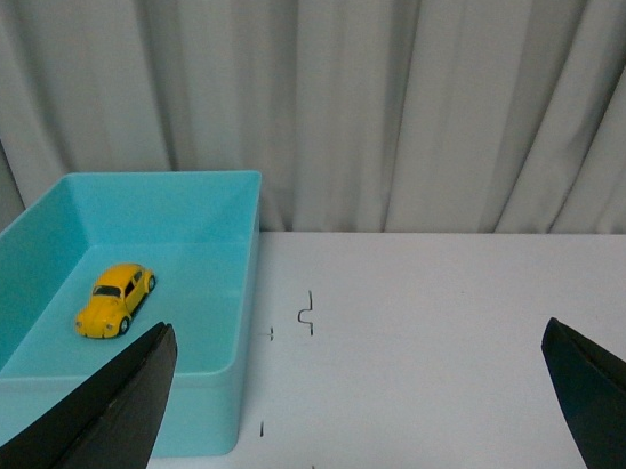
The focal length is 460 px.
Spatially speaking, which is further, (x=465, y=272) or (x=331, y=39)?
(x=465, y=272)

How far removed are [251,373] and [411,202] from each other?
281mm

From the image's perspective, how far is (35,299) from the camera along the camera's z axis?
46.8 cm

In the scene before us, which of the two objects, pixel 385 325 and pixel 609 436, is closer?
pixel 609 436

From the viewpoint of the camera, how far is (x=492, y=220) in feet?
1.898

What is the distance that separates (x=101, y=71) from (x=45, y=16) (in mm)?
69

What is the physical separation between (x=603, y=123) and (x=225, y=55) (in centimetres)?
41.6

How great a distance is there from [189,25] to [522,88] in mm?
347

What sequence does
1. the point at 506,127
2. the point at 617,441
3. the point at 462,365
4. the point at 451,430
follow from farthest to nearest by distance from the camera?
the point at 506,127 > the point at 462,365 > the point at 451,430 > the point at 617,441

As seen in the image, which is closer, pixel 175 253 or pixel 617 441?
pixel 617 441

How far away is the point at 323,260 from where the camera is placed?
1.871 feet

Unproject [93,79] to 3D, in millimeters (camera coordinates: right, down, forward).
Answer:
(-225, -159, 460)

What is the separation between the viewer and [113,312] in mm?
425

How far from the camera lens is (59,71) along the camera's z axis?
18.33 inches

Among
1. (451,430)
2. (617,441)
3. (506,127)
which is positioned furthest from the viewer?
(506,127)

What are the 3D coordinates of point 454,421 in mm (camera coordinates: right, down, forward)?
(118, 156, 380)

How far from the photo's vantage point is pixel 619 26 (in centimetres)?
45.1

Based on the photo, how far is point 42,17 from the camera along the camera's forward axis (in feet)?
1.433

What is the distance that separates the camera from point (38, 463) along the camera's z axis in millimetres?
62

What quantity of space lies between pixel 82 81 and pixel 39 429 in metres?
0.480

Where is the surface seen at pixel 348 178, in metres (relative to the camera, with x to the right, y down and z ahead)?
(0.043, -0.067, 0.542)

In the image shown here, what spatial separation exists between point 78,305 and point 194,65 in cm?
28.2

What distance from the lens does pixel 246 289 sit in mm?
360
